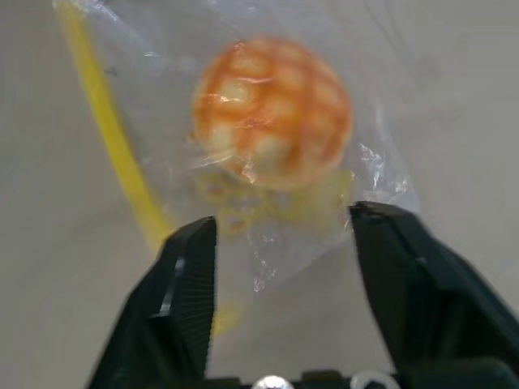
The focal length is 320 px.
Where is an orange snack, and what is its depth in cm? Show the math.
Location: (272, 109)
Opposite edges: (201, 79), (344, 146)
Size in pixels = sqrt((344 - 201)**2 + (146 - 79)**2) = 158 px
Actual size ~ 7.3 cm
Distance from the camera = focal length * actual size / size in pixels = 320 * 7.3 / 158 = 14.8 cm
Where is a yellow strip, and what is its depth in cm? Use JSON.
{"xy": [123, 157], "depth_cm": 15.0}
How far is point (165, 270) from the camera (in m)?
0.070
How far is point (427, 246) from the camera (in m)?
0.067
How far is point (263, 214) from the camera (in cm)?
14.3
